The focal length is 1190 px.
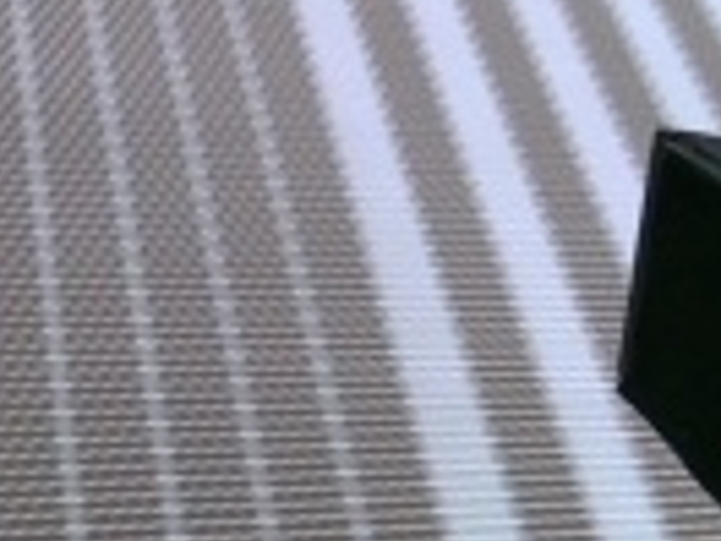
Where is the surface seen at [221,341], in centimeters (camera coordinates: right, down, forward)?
(-2.0, 1.0, 17.0)

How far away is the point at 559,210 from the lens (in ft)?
0.679

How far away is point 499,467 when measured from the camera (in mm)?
177

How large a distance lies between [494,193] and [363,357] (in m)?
0.042

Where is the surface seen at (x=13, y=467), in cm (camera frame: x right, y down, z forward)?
(-4.4, 2.5, 14.8)

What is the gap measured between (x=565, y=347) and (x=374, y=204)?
0.035m

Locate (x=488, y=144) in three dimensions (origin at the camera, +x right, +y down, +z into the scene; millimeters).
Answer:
(21, -22, 209)

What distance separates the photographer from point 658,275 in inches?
4.05

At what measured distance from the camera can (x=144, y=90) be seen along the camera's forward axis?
18.7 cm

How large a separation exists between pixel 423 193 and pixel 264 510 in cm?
6.2

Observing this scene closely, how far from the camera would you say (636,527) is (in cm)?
18.0

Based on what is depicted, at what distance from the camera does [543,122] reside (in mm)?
217

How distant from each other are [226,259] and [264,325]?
11 millimetres

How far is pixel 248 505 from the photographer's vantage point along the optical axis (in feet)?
0.521

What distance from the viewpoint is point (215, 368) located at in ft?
0.548

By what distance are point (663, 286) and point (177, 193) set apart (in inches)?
3.67

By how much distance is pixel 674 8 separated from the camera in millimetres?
249
